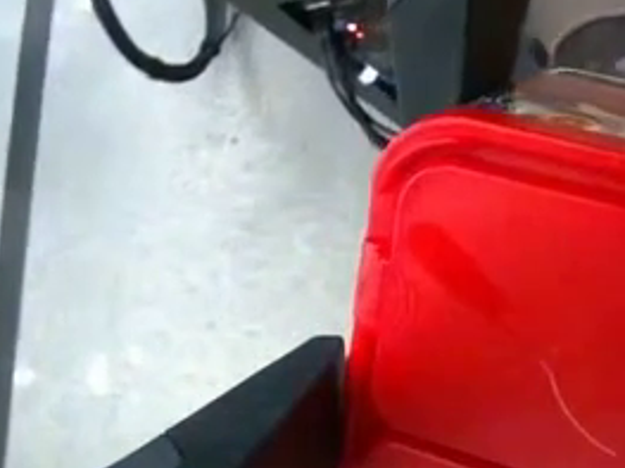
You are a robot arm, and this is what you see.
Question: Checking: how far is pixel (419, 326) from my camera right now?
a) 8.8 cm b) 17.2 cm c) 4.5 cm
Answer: a) 8.8 cm

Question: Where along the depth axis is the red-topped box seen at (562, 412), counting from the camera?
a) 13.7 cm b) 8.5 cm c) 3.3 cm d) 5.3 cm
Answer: b) 8.5 cm

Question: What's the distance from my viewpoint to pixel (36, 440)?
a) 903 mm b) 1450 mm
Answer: b) 1450 mm

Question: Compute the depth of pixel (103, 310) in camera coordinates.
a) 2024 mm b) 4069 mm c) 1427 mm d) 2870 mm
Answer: c) 1427 mm

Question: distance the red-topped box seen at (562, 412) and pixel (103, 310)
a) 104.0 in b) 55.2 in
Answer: b) 55.2 in

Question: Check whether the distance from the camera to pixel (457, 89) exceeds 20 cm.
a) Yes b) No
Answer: b) No

